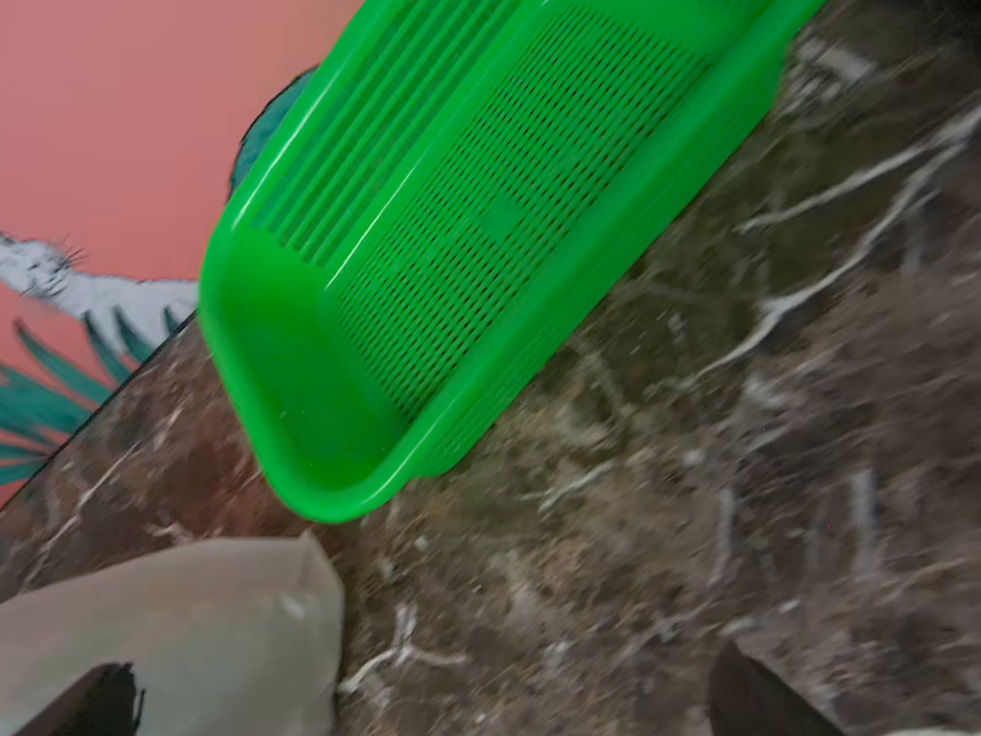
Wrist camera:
Input: Sideways move to line up with the green basket located at (550,75), please. Reply in plain English.
Output: It comes to 9.3 cm right.
Input: In the wrist camera, up or down from the end effector centerline, how far is the green basket located at (550,75)? Reply in plain English.
Output: A correction of 7.5 cm up.
Input: The green basket located at (550,75): still ahead of the fingertips after they advance 90 cm in the direction they face?
Output: No.
